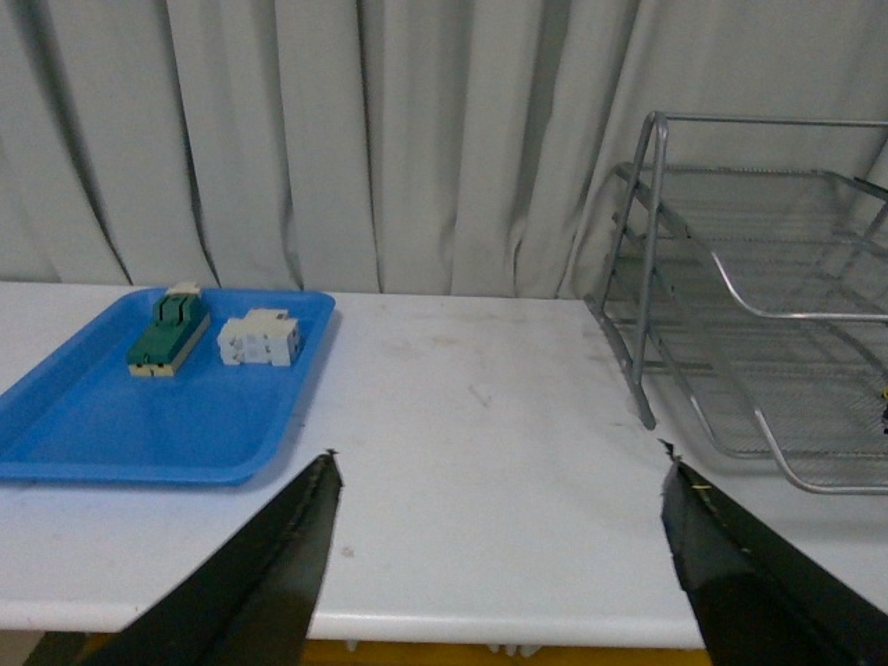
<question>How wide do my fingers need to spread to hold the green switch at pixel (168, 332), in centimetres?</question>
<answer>That'd be about 5.1 centimetres.</answer>
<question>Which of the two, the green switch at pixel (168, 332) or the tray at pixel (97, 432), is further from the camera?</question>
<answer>The more distant is the green switch.</answer>
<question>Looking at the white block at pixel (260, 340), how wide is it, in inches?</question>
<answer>About 3.3 inches across.</answer>
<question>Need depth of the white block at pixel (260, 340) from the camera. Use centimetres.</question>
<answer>Looks like 57.2 centimetres.</answer>
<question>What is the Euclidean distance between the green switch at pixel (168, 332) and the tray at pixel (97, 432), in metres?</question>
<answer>About 0.127 metres.</answer>
